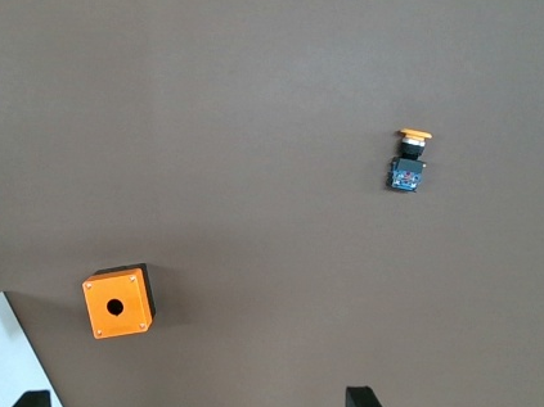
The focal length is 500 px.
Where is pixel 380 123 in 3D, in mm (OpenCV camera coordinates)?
(140, -104, 669)

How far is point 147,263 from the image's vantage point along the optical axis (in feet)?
2.227

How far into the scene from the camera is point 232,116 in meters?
0.659

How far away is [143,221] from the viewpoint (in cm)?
67.1

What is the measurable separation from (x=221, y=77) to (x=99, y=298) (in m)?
0.327

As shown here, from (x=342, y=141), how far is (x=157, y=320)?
35.5 cm

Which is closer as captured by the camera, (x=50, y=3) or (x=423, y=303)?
(x=50, y=3)

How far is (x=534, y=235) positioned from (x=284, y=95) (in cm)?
38.6

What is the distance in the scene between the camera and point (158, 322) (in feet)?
2.265

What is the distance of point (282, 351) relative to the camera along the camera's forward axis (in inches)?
27.70

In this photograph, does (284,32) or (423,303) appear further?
(423,303)

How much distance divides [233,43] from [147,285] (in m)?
0.343

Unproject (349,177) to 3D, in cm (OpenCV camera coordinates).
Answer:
(10.2, -3.4, 67.7)

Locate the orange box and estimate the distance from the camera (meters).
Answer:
(118, 303), 0.633 meters

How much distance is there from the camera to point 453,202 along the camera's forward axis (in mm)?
687

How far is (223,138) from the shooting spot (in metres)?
0.662

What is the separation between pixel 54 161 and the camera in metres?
0.655
